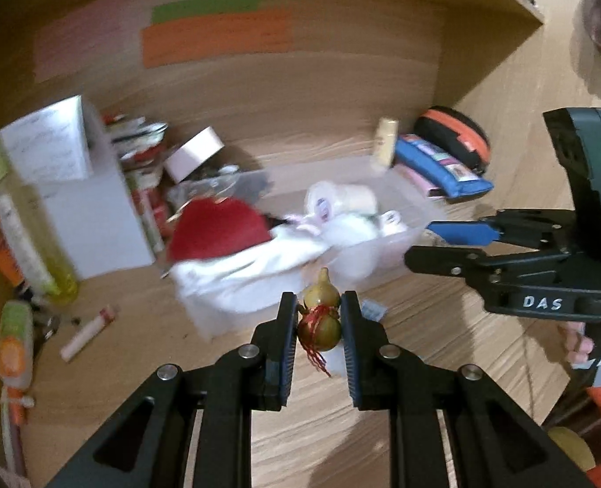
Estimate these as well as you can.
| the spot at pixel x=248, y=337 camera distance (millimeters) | 234 |
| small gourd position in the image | x=320, y=322 |
